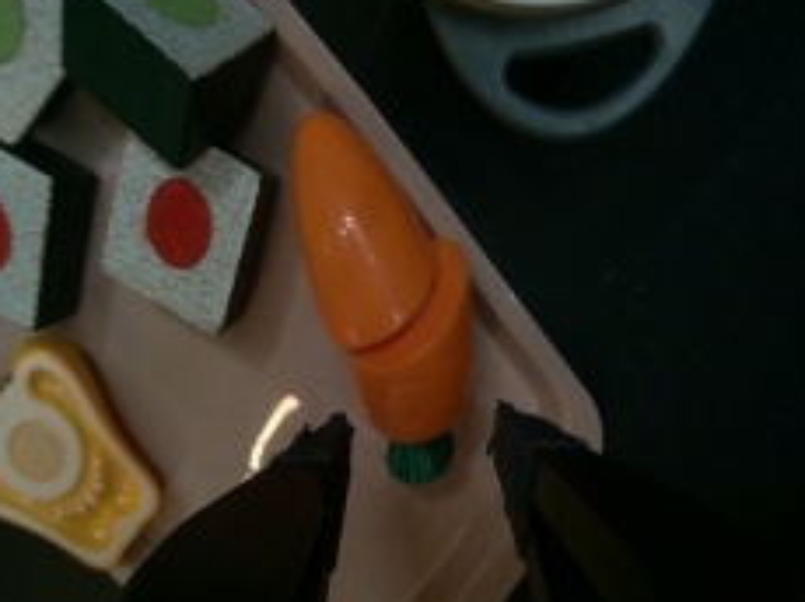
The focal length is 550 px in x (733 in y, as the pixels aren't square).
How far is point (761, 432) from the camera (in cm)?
17.1
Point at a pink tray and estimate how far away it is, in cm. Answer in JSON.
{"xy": [418, 575], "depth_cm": 19.6}
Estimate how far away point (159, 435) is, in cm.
19.2
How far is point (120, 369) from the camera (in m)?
0.188
